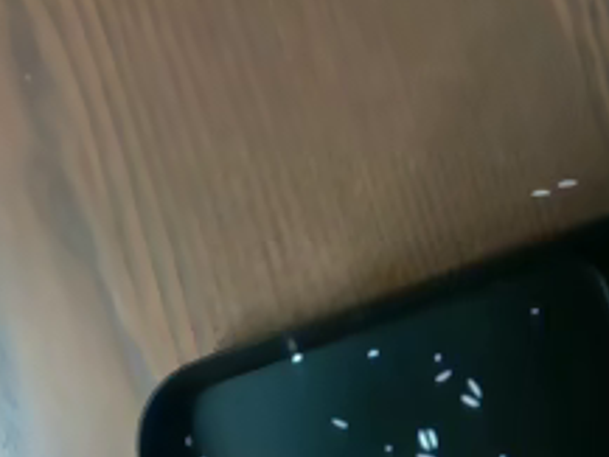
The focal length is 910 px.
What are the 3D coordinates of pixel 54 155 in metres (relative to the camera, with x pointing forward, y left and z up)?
(0.315, 0.088, 0.025)

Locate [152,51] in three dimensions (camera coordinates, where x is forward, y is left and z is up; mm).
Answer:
(326, 55, 62)

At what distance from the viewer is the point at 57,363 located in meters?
0.30

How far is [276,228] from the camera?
0.32 meters

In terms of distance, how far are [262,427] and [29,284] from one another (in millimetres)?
94

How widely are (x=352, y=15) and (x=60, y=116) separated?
11.1 centimetres

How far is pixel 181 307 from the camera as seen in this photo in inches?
12.35

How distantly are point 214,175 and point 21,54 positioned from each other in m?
0.08

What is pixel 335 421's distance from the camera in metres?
0.31

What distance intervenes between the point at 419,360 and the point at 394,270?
0.03 metres

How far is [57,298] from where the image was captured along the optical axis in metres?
0.31

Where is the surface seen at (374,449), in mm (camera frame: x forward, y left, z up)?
(314, -24, -77)

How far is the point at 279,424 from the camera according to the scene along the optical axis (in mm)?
310

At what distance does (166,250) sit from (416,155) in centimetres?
9.6

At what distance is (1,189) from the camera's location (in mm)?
311

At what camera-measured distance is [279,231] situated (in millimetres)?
323

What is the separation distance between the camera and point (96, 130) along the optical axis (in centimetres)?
31.9

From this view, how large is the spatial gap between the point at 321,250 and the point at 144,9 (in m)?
0.11

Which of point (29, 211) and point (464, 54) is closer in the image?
point (29, 211)
